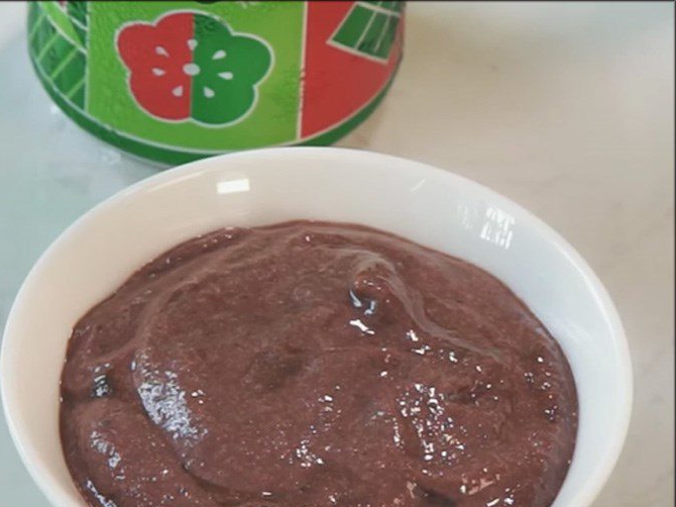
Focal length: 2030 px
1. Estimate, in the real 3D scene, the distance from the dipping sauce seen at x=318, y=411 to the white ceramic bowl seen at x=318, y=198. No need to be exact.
approximately 63 millimetres
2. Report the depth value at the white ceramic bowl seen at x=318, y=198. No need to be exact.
approximately 413 millimetres
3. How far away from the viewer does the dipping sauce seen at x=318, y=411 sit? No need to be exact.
approximately 366 millimetres
